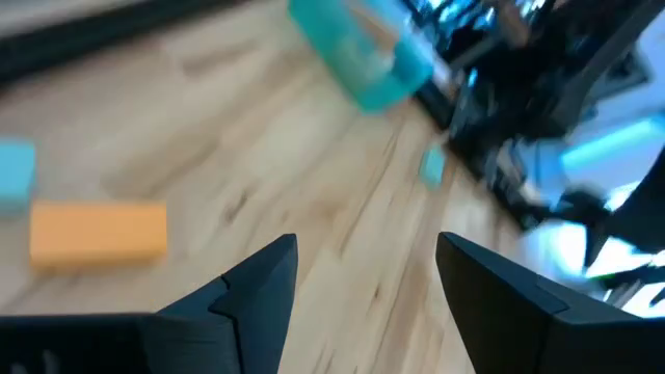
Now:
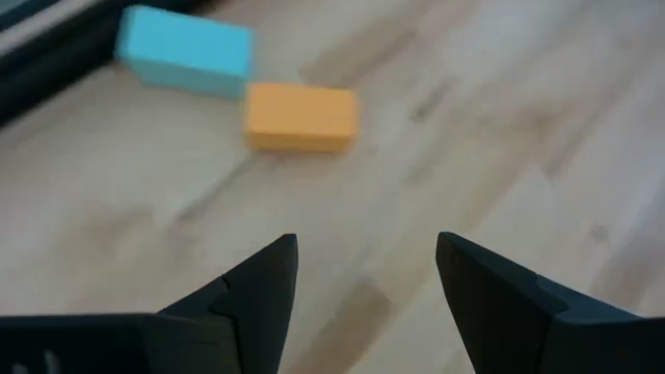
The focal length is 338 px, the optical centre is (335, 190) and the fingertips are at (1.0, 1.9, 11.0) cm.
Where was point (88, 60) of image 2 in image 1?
out of view
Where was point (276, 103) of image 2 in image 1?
[72, 223]
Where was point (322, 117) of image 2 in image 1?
[129, 234]
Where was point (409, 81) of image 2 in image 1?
[217, 187]
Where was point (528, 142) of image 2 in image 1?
[321, 230]
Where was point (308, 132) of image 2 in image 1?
[113, 250]
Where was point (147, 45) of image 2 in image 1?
out of view
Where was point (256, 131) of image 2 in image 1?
[43, 253]
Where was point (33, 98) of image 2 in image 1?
out of view
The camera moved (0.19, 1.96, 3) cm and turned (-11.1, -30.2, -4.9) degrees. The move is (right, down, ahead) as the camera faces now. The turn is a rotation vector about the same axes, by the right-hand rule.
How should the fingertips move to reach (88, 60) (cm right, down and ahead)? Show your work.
Same point in image 1: out of view, so can't triangulate
Estimated depth ≈ 18.8 cm
Right of the camera ≈ -13.9 cm
Down from the camera ≈ -7.3 cm
Offset = (right, down, depth) - fingertips = (-13.9, -7.3, 18.8) - (1.0, 1.9, 11.0) = (-14.9, -9.2, 7.8) cm
Between the fingers? no
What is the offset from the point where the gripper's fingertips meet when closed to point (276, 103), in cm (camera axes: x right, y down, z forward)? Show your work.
Same point in image 1: (72, 223)
Lens distortion: small
Without the rotation = (72, 223) rotated by (11.1, 30.2, 4.9) degrees = (290, 145)
Parallax in y = 145 - 103 = 42 px
Pixels from centre = 145 - 190 = -45 px
Depth = (focal length × move down - pixels from centre × move ahead) / parallax = (338 × 1.96 - (-45) × 3) / 42 = (662.48 - (-135)) / 42 = 797.48 / 42 = 19.0 cm
Right of the camera = (x - centre x) × depth / focal length = (276 - 335) × 19.0 / 338 = -3.3 cm
Down from the camera = (y - centre y) × depth / focal length = (103 - 190) × 19.0 / 338 = -4.9 cm
Offset = (right, down, depth) - fingertips = (-3.3, -4.9, 19.0) - (1.0, 1.9, 11.0) = (-4.3, -6.8, 8.0) cm
Between the fingers? no
